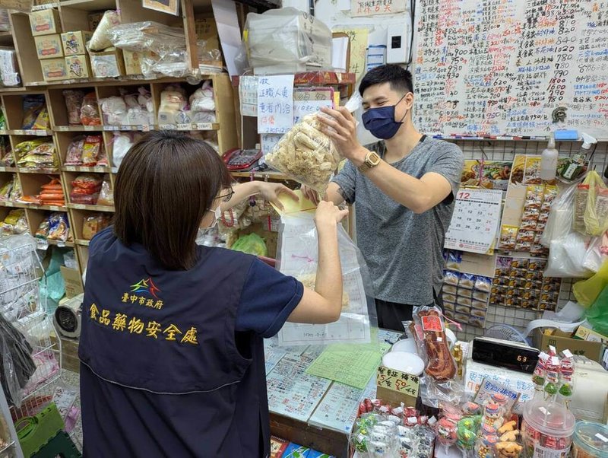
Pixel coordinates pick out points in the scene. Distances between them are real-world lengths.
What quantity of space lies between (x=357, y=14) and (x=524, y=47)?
3.46ft

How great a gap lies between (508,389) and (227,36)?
2423 millimetres

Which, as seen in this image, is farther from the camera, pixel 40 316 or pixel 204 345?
pixel 40 316

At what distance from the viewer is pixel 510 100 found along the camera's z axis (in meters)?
2.35

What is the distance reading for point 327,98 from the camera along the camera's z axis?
2.22 metres

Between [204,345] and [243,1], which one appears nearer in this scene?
[204,345]

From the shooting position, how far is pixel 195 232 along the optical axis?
2.82 ft

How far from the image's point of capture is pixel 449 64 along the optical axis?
243 cm

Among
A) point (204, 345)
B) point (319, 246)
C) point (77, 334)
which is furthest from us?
point (77, 334)

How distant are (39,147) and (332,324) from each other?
315cm

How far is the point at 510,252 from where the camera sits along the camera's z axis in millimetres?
2607

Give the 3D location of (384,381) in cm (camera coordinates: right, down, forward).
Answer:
(22, 41, 104)

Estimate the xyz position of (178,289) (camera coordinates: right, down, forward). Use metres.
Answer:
(-0.27, 0.13, 0.84)

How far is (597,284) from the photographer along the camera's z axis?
7.27 ft

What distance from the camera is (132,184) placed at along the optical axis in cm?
84

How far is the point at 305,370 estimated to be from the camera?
132cm

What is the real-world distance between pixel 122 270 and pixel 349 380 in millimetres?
774

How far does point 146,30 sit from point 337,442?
7.92 ft

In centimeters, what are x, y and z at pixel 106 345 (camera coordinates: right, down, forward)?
(-45, 27, 88)

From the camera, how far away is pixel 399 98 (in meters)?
1.69

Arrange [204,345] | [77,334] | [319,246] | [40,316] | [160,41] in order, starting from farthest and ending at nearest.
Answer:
[77,334]
[160,41]
[40,316]
[319,246]
[204,345]

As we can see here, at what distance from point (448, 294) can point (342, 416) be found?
1920mm

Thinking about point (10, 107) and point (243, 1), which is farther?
point (10, 107)
